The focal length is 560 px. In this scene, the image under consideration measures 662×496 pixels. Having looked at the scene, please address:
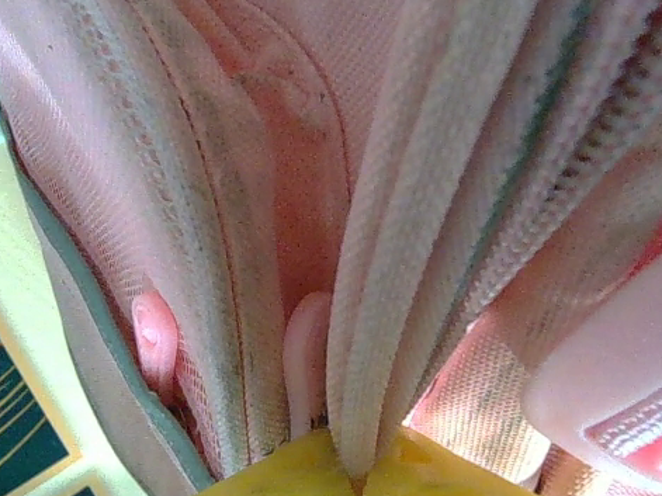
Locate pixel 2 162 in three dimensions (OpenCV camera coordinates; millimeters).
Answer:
(-404, -105, 688)

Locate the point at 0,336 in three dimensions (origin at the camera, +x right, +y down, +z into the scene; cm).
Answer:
(-38.3, 10.3, 64.5)

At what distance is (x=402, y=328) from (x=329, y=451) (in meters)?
0.022

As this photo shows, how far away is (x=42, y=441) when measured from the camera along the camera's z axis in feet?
2.101

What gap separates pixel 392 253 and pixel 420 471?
29 millimetres

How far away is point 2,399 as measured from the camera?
633mm

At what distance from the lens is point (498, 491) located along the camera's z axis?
0.221 ft

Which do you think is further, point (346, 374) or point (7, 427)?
point (7, 427)

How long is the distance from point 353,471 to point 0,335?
2.276ft

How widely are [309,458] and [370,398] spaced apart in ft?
0.041

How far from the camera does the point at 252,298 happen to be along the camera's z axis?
3.80 inches

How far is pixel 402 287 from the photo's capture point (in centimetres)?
7.3

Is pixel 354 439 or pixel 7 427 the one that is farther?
pixel 7 427

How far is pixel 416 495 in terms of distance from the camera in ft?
0.224

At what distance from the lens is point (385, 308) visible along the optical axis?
0.074m

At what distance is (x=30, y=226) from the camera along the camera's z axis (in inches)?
27.00

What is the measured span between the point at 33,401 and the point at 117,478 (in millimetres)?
135

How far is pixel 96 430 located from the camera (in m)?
0.667

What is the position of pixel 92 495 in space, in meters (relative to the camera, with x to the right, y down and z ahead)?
(-0.282, 0.292, 0.651)
